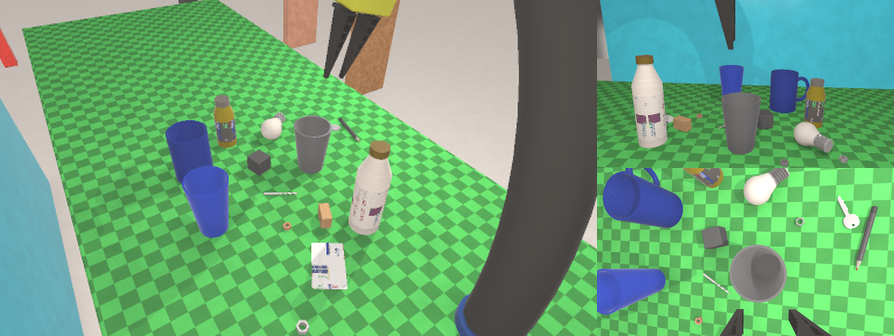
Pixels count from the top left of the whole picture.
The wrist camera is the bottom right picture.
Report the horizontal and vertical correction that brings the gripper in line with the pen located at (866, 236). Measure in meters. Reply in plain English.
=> Needs 0.172 m right and 0.051 m up to point at the pen located at (866, 236).
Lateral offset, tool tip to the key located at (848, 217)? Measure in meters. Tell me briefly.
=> Something like 0.150 m right.
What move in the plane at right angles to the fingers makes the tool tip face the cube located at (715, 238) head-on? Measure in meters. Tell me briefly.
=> Roughly 0.066 m left and 0.047 m up.
